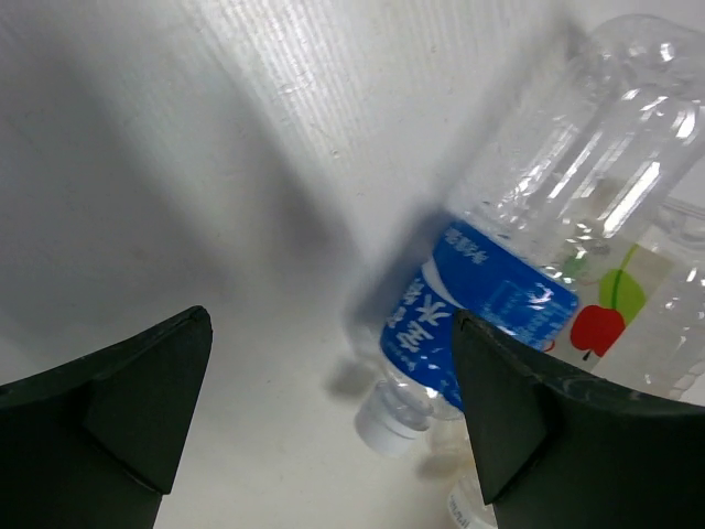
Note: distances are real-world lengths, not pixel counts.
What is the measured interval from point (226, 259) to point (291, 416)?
10.4cm

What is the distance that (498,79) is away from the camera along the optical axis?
17.9 cm

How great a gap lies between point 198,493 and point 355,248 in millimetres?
165

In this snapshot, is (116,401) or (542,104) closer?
(116,401)

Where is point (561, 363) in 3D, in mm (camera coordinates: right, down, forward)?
(47, 20, 92)

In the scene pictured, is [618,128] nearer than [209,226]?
No

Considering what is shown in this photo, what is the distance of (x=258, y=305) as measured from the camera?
19.2cm

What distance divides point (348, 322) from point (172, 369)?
0.11 metres

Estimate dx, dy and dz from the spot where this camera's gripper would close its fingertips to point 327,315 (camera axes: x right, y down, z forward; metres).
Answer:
(-0.003, 0.006, 0.059)

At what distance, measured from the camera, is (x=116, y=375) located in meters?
0.09

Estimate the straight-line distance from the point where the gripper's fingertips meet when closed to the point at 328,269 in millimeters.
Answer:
49

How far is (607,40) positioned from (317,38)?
133mm

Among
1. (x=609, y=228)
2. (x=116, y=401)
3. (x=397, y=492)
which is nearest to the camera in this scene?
(x=116, y=401)

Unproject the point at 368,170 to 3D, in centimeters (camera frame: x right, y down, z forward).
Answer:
(1.0, -4.0, 17.8)

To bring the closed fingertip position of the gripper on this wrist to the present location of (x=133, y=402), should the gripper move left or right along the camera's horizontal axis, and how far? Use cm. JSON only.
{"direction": "left", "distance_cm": 4.3}

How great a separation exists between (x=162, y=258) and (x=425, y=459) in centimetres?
23.5

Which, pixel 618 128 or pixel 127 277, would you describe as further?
pixel 618 128

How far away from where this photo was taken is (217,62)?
0.459 feet

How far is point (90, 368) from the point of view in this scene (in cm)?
9.0

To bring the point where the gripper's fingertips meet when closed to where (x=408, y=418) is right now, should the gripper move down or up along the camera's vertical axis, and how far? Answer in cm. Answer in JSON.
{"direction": "down", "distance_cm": 5.1}

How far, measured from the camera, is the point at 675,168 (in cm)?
24.6

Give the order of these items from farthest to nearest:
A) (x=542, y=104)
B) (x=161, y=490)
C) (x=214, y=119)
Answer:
(x=542, y=104) > (x=214, y=119) > (x=161, y=490)

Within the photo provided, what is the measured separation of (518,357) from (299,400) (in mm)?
157

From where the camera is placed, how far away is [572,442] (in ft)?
0.22

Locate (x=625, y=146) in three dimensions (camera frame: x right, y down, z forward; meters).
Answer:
(0.147, -0.064, 0.223)

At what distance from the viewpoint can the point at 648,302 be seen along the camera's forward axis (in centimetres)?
18.9

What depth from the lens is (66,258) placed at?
15.3 cm
